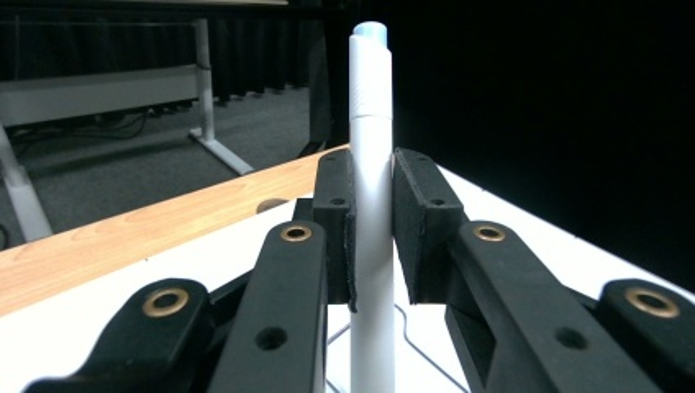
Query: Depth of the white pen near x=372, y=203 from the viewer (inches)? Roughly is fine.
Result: about 4 in
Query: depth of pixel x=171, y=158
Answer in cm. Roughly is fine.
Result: about 167 cm
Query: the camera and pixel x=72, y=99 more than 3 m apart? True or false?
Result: false
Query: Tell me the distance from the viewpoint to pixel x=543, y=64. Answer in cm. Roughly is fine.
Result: about 66 cm
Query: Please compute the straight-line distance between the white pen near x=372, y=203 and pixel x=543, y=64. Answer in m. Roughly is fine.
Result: about 0.72 m
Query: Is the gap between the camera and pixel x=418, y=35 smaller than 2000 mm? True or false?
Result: true
